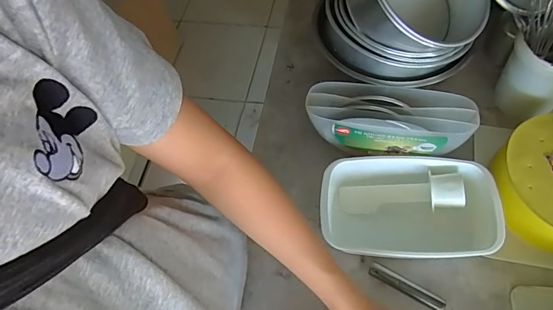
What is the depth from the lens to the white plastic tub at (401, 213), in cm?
52.7
